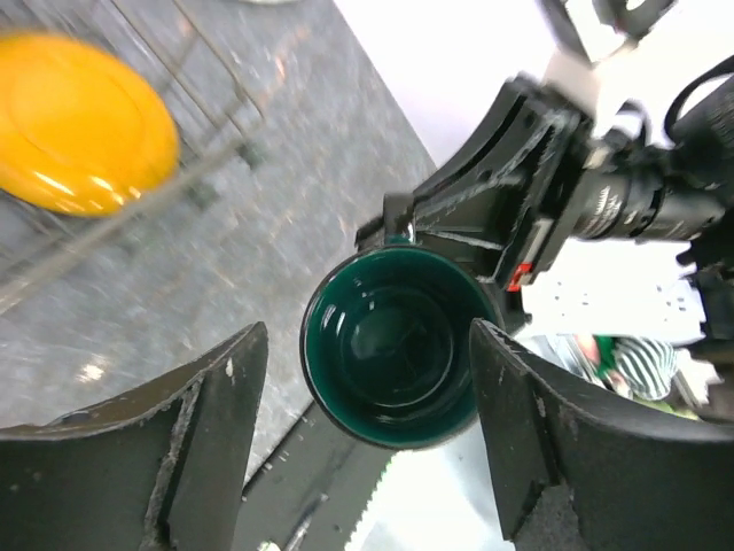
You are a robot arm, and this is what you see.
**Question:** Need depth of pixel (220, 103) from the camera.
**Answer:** I'd say 18.1in.

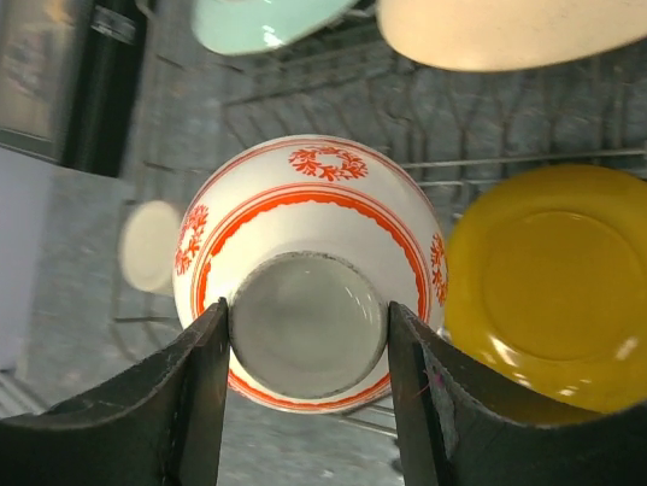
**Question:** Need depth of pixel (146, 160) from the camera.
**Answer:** I'd say 21.6in.

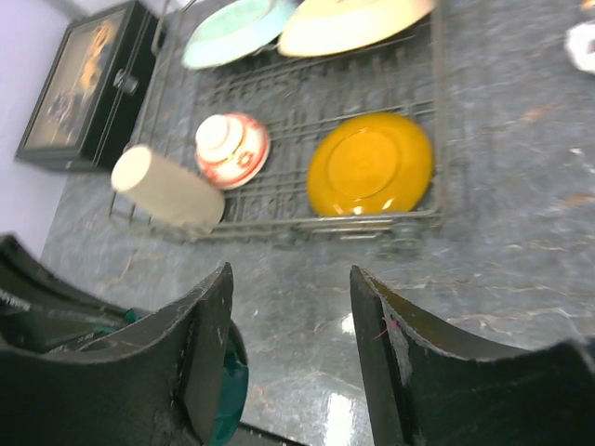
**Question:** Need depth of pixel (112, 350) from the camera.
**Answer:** I'd say 2.7in.

